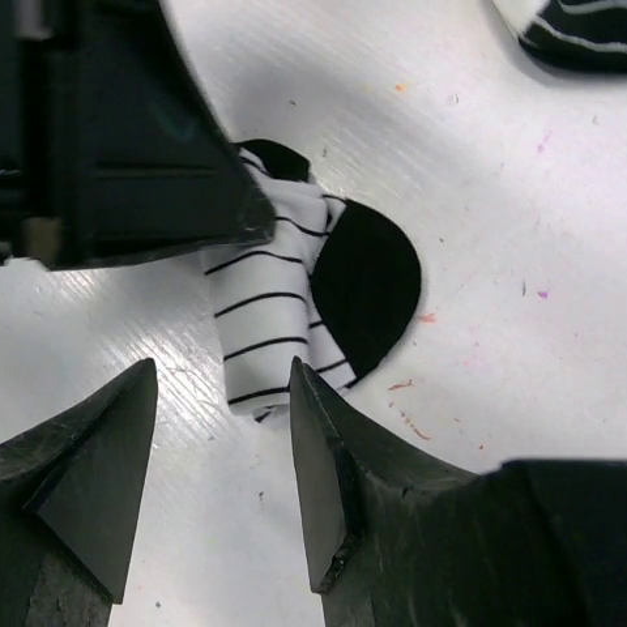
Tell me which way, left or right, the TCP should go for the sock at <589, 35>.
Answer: right
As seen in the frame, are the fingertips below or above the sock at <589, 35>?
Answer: below
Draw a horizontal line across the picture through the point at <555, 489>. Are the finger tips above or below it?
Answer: above
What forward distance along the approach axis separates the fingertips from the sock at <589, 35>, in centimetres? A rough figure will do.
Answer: 11
